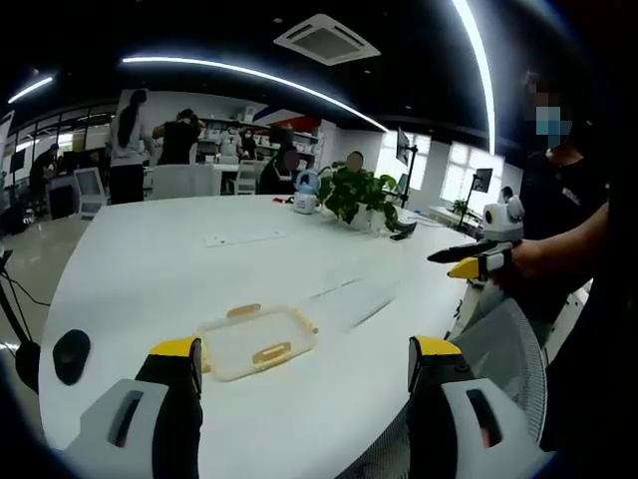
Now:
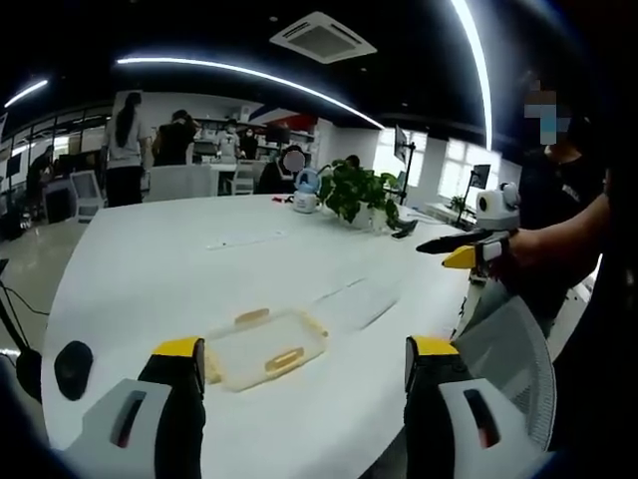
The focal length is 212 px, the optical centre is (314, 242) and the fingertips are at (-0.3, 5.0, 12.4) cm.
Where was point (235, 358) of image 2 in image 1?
[225, 350]
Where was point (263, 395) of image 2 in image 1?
[253, 386]
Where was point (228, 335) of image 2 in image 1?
[220, 328]
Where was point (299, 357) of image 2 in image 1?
[286, 351]
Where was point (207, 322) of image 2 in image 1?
[201, 316]
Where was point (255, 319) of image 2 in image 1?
[247, 314]
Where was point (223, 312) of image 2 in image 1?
[218, 307]
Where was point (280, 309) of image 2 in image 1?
[272, 306]
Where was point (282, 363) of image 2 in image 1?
[269, 356]
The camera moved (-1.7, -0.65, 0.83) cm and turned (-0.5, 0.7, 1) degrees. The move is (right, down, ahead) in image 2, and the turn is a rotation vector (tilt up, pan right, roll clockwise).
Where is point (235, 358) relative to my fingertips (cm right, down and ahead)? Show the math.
Same point in image 1: (225, 350)
Lens distortion: too large to triangulate
Depth by eye ≈ 25.0 cm
Right of the camera ≈ -11.1 cm
Down from the camera ≈ 16.3 cm
From the fingertips = (right, down, depth) - fingertips = (-11.1, 16.3, 25.0) - (-0.3, 5.0, 12.4) = (-10.8, 11.3, 12.6) cm
Between the fingers? no
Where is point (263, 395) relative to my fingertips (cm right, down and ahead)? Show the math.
Same point in image 1: (253, 386)
Lens distortion: too large to triangulate
Depth by eye ≈ 20.6 cm
Right of the camera ≈ -6.2 cm
Down from the camera ≈ 19.0 cm
From the fingertips = (right, down, depth) - fingertips = (-6.2, 19.0, 20.6) - (-0.3, 5.0, 12.4) = (-5.9, 14.0, 8.2) cm
Between the fingers? no
